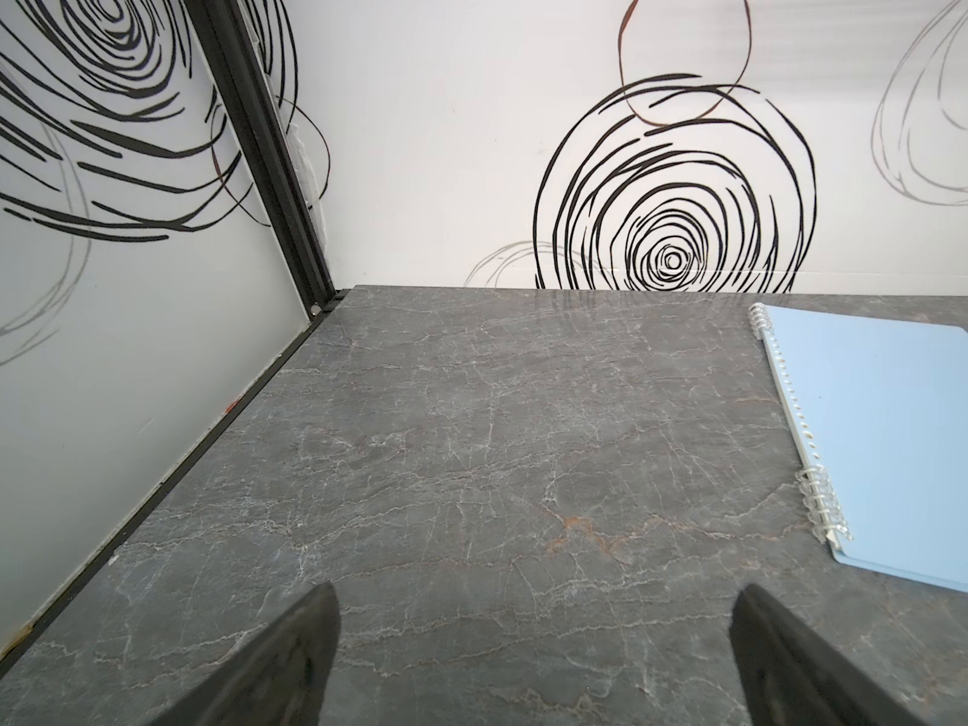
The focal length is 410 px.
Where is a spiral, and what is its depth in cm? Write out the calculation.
Position in the image: (682, 205)
Endpoints: (542, 181), (815, 184)
Size in pixels = sqrt((815 - 542)^2 + (184 - 181)^2) = 273 px
True size ≈ 29.1 cm
Depth = focal length * true size / size in pixels = 410 * 29.1 / 273 = 43.7 cm
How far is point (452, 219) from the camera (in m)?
0.478
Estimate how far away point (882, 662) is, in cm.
18.4
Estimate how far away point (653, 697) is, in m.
0.176
